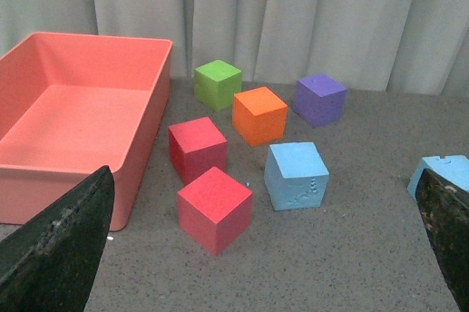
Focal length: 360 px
What's the sideways direction that gets the gripper clear of the embossed blue block located at (297, 174)?
=> Left.
To place the plain blue block located at (454, 168) at the embossed blue block located at (297, 174), which direction across the image would it travel, left or right?
=> Left.
